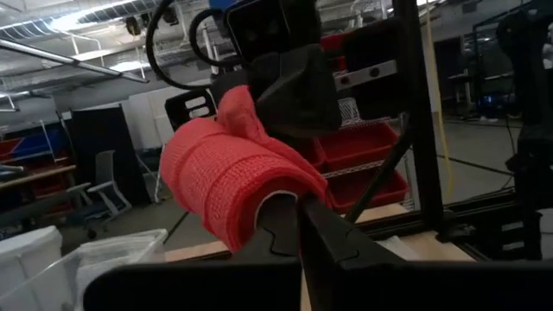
What's the range from the camera to the spot at pixel column 21, row 93? [cm] Answer in a sentence. -> I'd say 464.1 centimetres.
The spot at pixel column 396, row 239 or the spot at pixel column 103, row 128: which one is nearer the camera? Answer in a sentence. -> That's the spot at pixel column 396, row 239.
depth check: the spot at pixel column 264, row 66 vs the spot at pixel column 279, row 119, which is farther
Answer in a sentence. -> My answer is the spot at pixel column 264, row 66.
